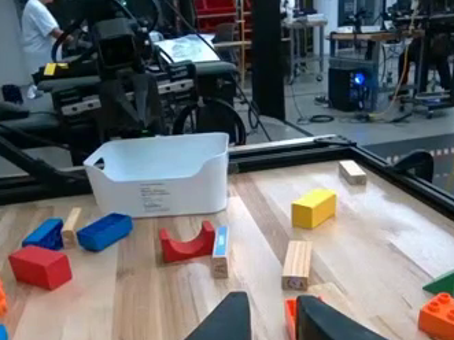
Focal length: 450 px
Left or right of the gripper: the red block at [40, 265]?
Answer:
left
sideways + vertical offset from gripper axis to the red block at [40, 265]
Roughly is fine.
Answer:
21 cm to the left, 13 cm down
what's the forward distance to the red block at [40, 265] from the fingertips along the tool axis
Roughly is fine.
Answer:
31 cm
